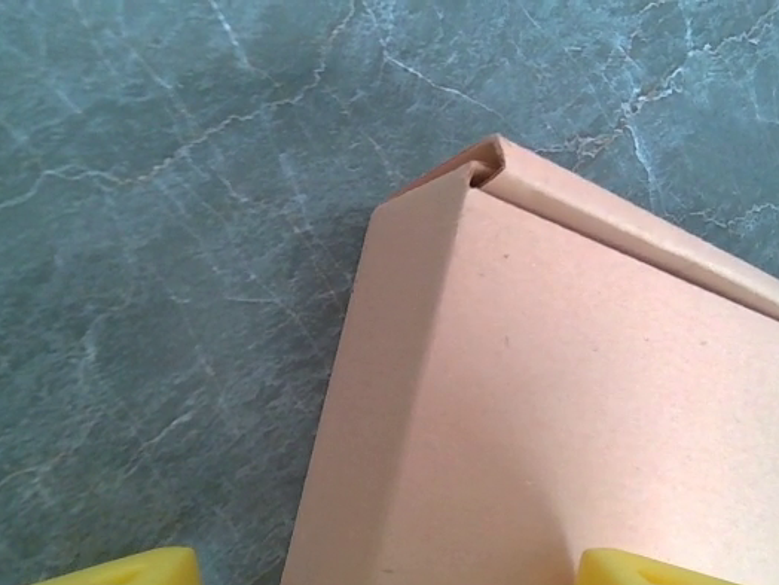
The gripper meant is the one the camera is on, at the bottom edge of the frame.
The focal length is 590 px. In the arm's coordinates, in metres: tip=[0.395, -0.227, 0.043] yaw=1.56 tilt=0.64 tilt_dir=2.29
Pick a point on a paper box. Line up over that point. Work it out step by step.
Paper box: at (567, 378)
Going straight down, the gripper lands at: (386, 575)
Error right in the image ≈ 0.025 m
Error up in the image ≈ 0.031 m
Image right, in the arm's axes = (cos(yaw), sin(yaw)) = (cos(1.56), sin(1.56)) = (0.011, 1.000)
Image up, in the arm's axes = (-sin(yaw), cos(yaw)) = (-1.000, 0.011)
Move = error right * image right + error up * image up = 0.025 * (0.011, 1.000) + 0.031 * (-1.000, 0.011) = (-0.031, 0.025) m
Goal = tip + move = (0.395, -0.227) + (-0.031, 0.025) = (0.364, -0.202) m
Length of the move = sqrt((-0.031)^2 + 0.025^2) = 0.040 m
Lined up before the move (within 0.02 m)? 0.040 >= 0.02, so no
